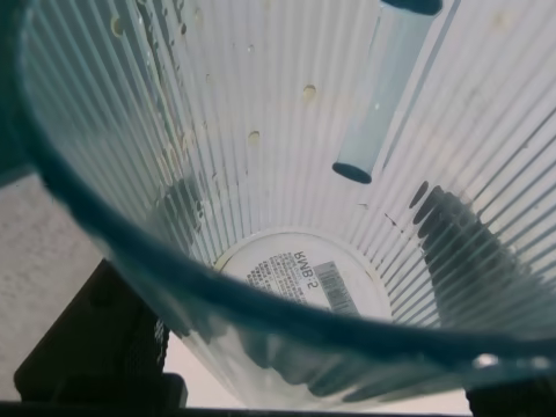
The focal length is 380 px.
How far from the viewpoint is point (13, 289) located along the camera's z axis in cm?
24.6

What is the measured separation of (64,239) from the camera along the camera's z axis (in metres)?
0.28

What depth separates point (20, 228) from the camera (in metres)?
0.24

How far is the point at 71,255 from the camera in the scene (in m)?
0.30

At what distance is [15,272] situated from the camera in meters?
0.24

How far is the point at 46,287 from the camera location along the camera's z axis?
279 mm
